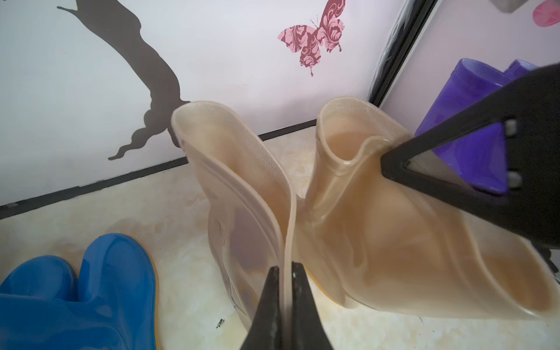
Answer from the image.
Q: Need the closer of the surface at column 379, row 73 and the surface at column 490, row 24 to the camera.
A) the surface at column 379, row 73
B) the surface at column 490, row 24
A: B) the surface at column 490, row 24
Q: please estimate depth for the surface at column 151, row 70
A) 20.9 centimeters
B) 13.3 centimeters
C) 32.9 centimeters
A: C) 32.9 centimeters
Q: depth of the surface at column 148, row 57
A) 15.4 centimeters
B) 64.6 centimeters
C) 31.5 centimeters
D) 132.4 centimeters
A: C) 31.5 centimeters
